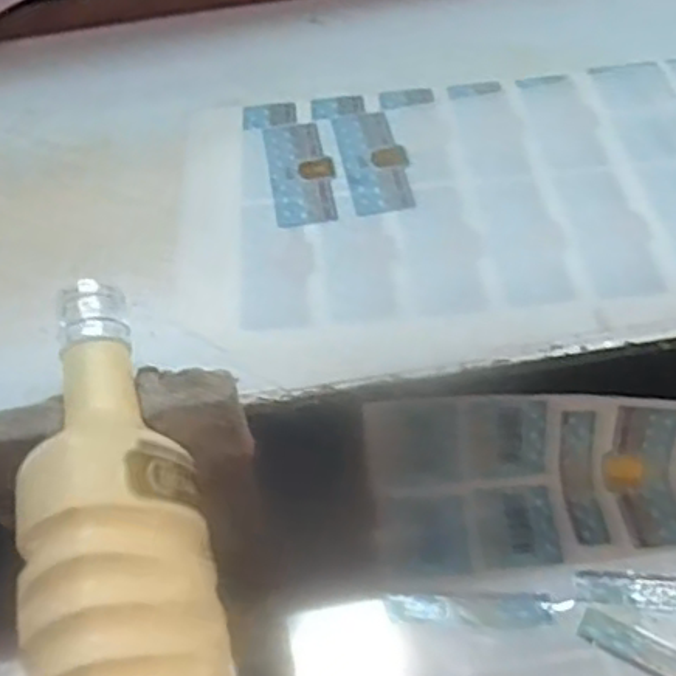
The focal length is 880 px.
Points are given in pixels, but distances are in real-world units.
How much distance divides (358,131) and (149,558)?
0.319m

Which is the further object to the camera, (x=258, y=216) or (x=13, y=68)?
(x=13, y=68)

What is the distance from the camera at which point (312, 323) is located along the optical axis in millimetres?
434

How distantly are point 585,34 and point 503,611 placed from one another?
376 millimetres

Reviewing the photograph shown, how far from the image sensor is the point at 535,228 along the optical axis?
18.13 inches

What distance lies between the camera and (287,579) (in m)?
0.451

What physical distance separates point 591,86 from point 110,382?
361 millimetres

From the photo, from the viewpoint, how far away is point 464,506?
0.487 meters

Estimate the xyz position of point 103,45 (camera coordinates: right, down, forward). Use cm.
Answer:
(-16.8, -20.9, 63.1)

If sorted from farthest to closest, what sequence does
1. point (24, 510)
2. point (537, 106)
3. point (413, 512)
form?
point (537, 106)
point (413, 512)
point (24, 510)

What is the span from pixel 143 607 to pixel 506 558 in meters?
0.241

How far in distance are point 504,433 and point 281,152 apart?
21.1 cm

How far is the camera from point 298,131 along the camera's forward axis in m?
0.545

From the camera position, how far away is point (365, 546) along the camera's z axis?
1.536ft

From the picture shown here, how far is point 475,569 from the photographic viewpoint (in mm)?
475

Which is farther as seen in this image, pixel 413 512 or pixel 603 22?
pixel 603 22

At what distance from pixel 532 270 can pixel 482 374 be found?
0.067 metres

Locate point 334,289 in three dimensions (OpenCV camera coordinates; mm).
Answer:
(-2, -25, 448)

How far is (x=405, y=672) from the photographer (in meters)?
0.437

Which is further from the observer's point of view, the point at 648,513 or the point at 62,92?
the point at 62,92

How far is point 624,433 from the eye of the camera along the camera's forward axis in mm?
486

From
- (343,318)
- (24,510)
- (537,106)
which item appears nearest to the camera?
(24,510)

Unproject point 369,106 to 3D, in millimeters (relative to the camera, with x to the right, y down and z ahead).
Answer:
(20, -145, 558)
